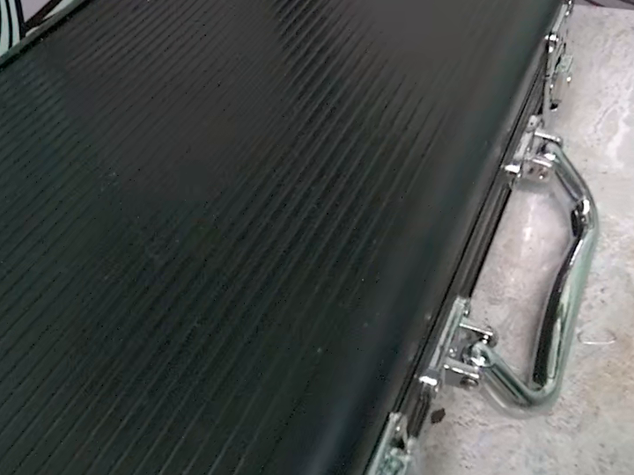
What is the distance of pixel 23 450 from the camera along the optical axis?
130 millimetres

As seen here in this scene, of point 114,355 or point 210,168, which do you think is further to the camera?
point 210,168

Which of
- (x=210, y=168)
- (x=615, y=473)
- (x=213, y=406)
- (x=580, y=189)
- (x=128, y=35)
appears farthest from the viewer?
(x=128, y=35)

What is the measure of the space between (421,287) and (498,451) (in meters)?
0.060

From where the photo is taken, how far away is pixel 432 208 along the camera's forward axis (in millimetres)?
163

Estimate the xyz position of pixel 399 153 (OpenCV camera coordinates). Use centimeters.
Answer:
(2.5, -2.2, 18.0)

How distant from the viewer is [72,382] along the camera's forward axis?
0.141 m

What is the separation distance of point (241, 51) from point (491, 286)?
0.407ft

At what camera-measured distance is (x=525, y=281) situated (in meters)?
0.212

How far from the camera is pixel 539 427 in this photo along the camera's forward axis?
171mm

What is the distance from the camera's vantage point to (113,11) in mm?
288

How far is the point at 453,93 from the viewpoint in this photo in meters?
0.196

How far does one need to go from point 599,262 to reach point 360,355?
0.411 feet

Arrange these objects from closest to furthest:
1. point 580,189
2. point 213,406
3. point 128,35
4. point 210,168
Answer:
1. point 213,406
2. point 210,168
3. point 580,189
4. point 128,35

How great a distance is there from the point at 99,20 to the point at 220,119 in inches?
4.26

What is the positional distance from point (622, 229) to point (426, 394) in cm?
12.1

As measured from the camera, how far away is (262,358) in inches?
5.36

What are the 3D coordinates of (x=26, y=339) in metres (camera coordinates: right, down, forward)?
(-0.070, 0.025, 0.153)

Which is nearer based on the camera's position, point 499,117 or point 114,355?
point 114,355

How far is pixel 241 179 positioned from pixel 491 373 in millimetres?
93

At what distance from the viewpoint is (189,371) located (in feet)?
0.450

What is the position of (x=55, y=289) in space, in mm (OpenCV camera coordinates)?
(-66, 14, 164)

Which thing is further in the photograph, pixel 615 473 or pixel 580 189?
pixel 580 189
